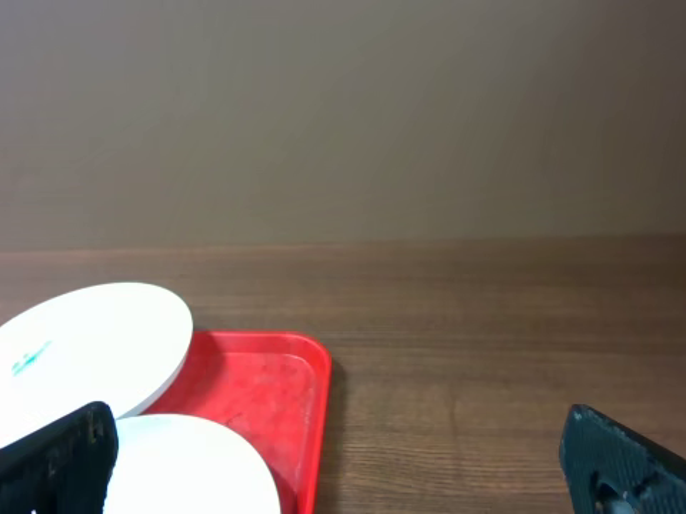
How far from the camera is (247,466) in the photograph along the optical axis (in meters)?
0.283

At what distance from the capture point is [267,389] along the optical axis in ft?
1.221

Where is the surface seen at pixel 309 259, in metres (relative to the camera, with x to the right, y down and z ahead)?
(-0.043, 0.003, 0.591)

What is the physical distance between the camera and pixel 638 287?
493 millimetres

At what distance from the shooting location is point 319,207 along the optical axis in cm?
61.3

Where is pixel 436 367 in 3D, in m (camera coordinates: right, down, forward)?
(0.079, 0.093, 0.392)

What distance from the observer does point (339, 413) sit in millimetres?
348

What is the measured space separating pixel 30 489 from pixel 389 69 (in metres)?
0.532

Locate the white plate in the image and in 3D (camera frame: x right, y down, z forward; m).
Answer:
[73,361], at (-0.234, 0.091, 0.399)

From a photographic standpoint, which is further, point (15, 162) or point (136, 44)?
point (15, 162)

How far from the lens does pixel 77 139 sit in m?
0.583

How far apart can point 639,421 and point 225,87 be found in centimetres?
52.1

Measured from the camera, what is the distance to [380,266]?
0.565 meters

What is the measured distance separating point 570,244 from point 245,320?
419 millimetres

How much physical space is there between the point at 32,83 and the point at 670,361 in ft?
2.406

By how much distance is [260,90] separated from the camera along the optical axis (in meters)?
0.546

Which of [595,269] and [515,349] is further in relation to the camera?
[595,269]

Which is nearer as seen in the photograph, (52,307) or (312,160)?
(52,307)
